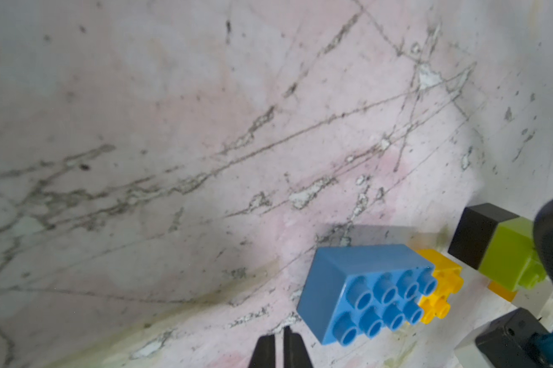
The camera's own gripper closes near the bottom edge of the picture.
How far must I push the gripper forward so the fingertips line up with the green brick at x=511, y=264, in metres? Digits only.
0.060

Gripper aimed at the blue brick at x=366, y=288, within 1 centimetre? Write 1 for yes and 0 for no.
0

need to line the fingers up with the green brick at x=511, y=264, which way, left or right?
right

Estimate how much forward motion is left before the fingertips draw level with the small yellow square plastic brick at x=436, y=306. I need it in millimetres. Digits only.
47

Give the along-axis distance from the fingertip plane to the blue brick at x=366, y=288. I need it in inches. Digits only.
0.7

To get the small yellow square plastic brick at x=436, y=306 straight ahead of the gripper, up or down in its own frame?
down

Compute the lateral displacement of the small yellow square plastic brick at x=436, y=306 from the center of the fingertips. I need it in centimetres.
right: 8.3

